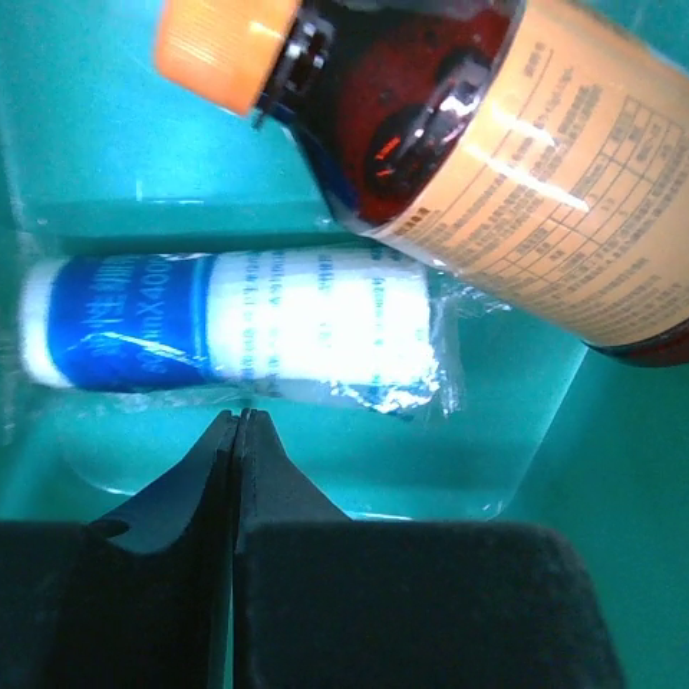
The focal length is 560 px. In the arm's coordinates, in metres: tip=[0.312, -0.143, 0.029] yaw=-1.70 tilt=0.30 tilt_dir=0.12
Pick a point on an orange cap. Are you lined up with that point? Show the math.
Orange cap: at (220, 46)
Going straight down, the gripper lands at: (244, 395)
Error right in the image: about 0.002 m
Error up in the image: about 0.090 m
Image right, in the arm's axes = (cos(yaw), sin(yaw)) = (cos(-1.70), sin(-1.70)) = (-0.129, -0.992)
Image up, in the arm's axes = (-sin(yaw), cos(yaw)) = (0.992, -0.129)
Move = error right * image right + error up * image up = 0.002 * (-0.129, -0.992) + 0.090 * (0.992, -0.129) = (0.089, -0.014) m
New position = tip + move = (0.312, -0.143) + (0.089, -0.014) = (0.401, -0.157) m
Length of the move = sqrt(0.089^2 + (-0.014)^2) = 0.090 m
Lined up (within 0.02 m)? 0.090 >= 0.02, so no
